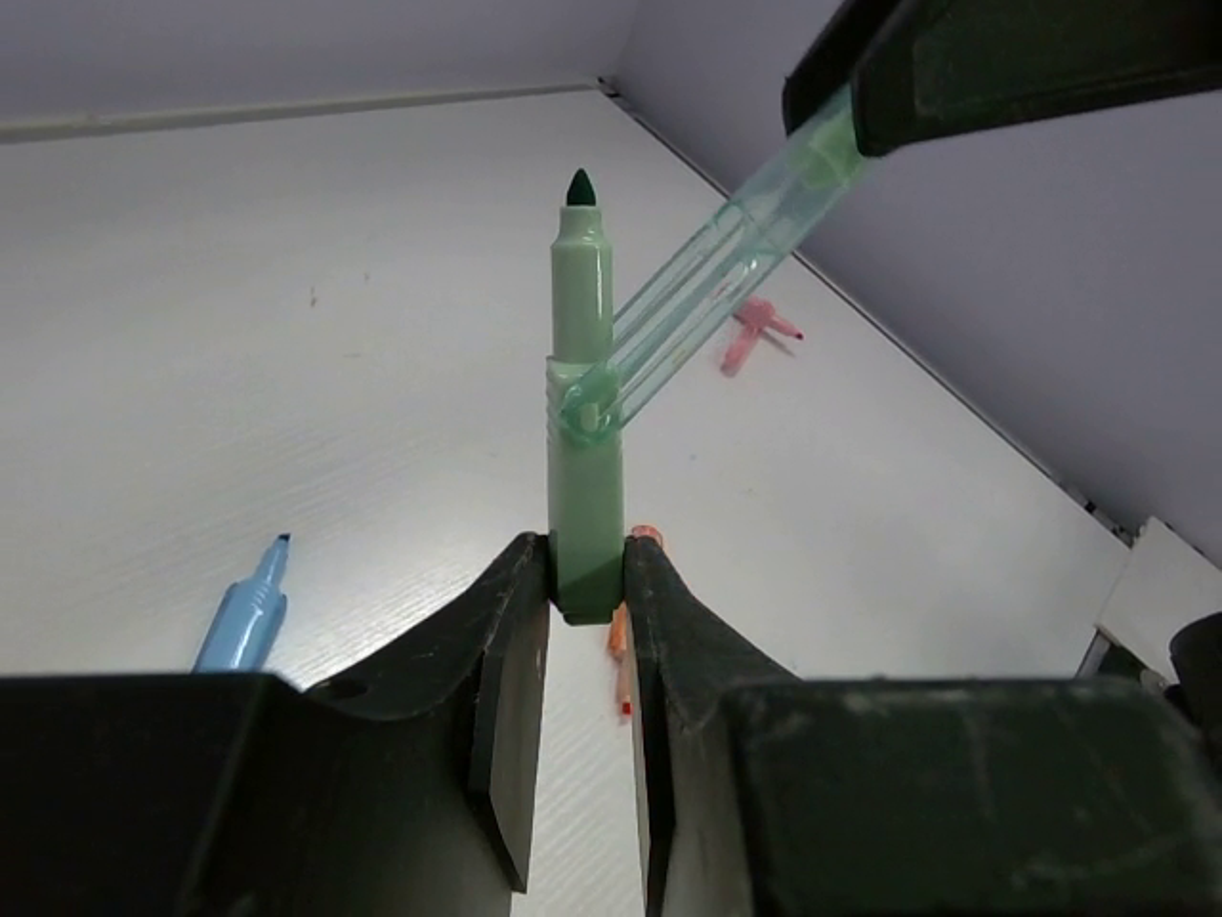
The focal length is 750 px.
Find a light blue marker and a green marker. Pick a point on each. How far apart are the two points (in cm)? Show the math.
Light blue marker: pixel (252, 610), depth ≈ 32.7 cm
Green marker: pixel (583, 469), depth ≈ 12.6 cm
Offset in the image plane ≈ 16.6 cm
Depth offset = 32.7 - 12.6 = 20.1 cm
Straight-line distance = sqrt(offset in the image plane^2 + depth offset^2) = sqrt(16.6^2 + 20.1^2) = 26.1 cm
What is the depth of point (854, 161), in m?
0.127
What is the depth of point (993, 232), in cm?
65.8
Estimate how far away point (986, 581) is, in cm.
53.5
